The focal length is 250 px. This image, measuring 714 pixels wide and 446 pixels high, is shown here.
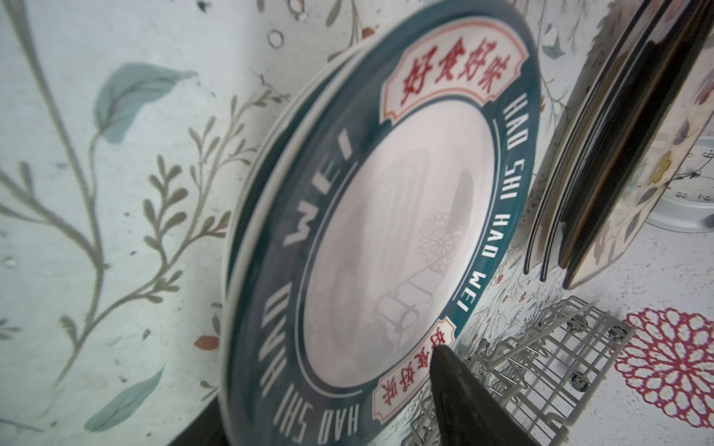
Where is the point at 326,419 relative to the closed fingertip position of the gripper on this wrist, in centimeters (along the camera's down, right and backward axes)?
(3.6, -1.2, -1.9)

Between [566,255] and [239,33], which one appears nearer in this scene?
[239,33]

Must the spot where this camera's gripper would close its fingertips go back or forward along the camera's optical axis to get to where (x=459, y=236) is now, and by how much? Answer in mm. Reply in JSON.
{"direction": "forward", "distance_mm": 56}

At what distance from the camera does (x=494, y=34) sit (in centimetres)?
8.3

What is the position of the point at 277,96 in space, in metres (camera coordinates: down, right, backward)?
(-0.038, -0.026, -0.085)

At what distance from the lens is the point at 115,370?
0.089 metres

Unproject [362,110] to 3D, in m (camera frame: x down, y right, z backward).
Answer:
(-0.027, 0.002, -0.068)

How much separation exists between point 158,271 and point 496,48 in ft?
0.451

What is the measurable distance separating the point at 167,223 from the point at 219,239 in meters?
0.017

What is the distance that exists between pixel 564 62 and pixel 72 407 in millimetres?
306

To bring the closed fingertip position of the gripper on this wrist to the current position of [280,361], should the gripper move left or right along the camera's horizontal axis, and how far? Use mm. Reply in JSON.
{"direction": "left", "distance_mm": 25}

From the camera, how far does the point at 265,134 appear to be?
8.7 cm

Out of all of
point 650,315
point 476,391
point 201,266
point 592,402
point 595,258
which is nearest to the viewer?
point 476,391

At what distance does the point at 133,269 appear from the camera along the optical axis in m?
0.081

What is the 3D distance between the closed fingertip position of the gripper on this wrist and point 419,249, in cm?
6.5

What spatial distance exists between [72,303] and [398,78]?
0.379 ft

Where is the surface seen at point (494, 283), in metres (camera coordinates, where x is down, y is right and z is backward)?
(0.066, 0.147, -0.262)

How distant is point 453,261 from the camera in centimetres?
15.7

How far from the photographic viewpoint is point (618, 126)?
17.2 cm

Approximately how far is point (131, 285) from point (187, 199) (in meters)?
0.033

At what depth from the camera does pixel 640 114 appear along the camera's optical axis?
163 mm

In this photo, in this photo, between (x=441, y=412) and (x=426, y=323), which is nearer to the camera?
(x=441, y=412)

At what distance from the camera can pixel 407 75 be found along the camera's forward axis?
7.2 cm

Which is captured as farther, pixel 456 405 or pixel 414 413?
pixel 414 413

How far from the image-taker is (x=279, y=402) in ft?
0.292

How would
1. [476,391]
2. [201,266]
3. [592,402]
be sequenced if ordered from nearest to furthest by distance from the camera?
[476,391], [201,266], [592,402]

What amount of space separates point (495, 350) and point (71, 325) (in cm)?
42.0
